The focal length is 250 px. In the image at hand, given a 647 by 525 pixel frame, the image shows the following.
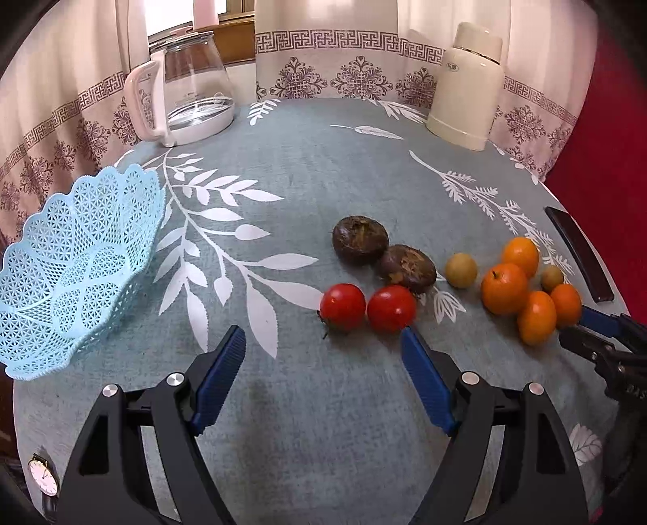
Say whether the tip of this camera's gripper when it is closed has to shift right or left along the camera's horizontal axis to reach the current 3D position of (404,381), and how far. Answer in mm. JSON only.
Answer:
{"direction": "right", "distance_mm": 47}

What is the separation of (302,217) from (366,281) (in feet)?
0.26

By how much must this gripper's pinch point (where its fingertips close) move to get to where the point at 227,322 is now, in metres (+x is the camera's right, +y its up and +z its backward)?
(-0.059, -0.001, -0.016)

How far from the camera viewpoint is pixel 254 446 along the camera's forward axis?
0.10 meters

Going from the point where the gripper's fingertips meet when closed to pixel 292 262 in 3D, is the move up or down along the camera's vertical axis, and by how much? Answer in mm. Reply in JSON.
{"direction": "up", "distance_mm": 37}

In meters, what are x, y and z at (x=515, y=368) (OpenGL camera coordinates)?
(0.136, -0.073, -0.122)

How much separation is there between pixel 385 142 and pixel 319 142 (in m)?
0.09

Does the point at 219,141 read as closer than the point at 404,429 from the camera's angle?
No

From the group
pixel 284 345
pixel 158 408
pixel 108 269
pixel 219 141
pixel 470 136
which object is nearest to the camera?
pixel 158 408

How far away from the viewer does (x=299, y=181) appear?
0.24 meters

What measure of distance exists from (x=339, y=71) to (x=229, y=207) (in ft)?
1.59

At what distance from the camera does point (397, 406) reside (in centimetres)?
11.5

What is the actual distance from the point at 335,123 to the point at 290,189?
0.650 feet

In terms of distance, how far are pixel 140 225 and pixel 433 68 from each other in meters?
0.70

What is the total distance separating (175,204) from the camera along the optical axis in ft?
0.72

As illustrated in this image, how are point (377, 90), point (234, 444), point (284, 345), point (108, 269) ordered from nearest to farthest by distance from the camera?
point (234, 444) → point (284, 345) → point (108, 269) → point (377, 90)

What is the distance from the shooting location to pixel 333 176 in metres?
0.25

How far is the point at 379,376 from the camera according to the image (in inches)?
5.01

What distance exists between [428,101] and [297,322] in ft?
2.21

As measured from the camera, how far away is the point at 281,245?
18.9cm

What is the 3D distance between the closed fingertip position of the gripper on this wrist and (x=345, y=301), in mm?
20

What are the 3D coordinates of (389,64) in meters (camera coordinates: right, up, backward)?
(0.158, 0.466, -0.425)

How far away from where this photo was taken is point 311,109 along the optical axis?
1.308 ft

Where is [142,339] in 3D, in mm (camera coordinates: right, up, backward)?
(-121, -51, -131)

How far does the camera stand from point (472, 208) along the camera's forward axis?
230 millimetres

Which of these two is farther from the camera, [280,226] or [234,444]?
[280,226]

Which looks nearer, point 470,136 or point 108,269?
point 108,269
